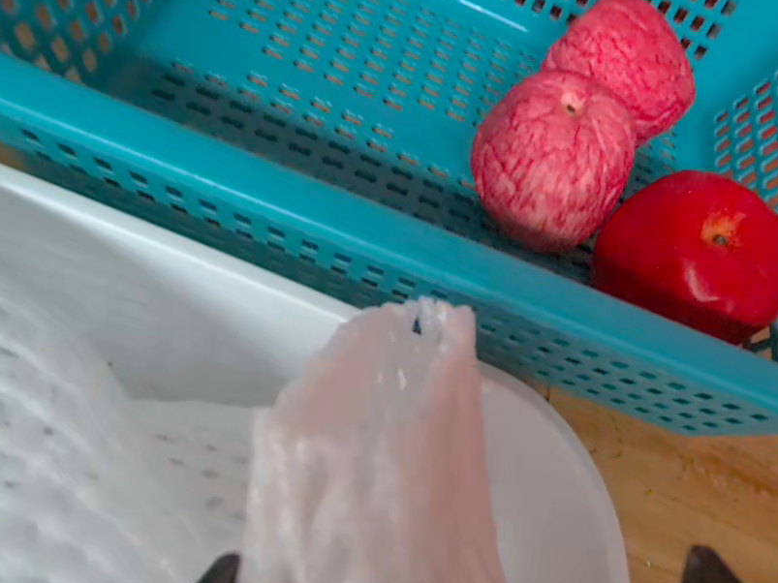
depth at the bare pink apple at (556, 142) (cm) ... 25
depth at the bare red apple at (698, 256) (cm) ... 24
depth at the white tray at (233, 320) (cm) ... 19
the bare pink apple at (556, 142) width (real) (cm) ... 6
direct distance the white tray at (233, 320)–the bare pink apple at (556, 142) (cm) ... 13
